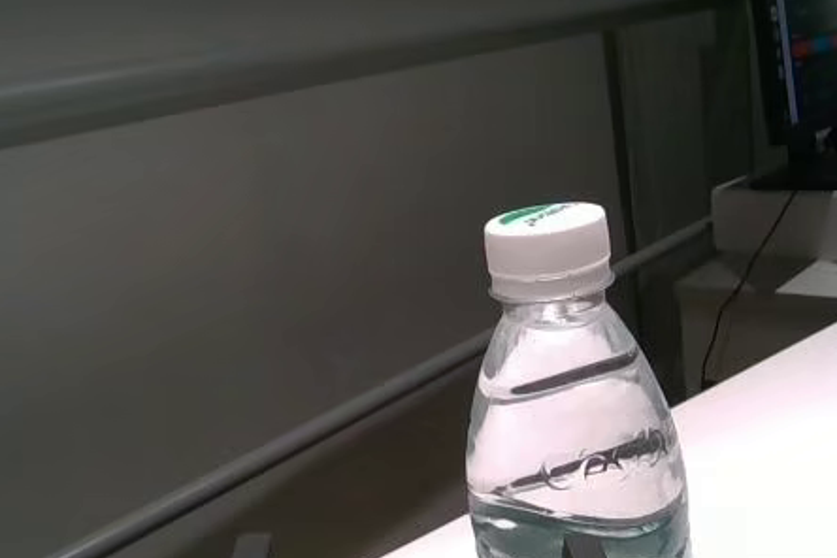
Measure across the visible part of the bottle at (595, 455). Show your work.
Actual span ≈ 5.7 cm
Edge pixels: (468, 477), (678, 442)
Span in pixels = √((678 - 468)² + (477 - 442)²) = 213 px
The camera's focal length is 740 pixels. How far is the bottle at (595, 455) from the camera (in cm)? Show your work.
Depth = focal length · actual span / span in pixels = 740 · 5.7 / 213 = 19.8 cm
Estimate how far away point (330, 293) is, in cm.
92.3
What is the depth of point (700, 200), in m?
1.46
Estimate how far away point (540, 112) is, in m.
1.12
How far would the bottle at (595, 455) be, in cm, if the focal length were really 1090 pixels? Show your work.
Depth = focal length · actual span / span in pixels = 1090 · 5.7 / 213 = 29.2 cm
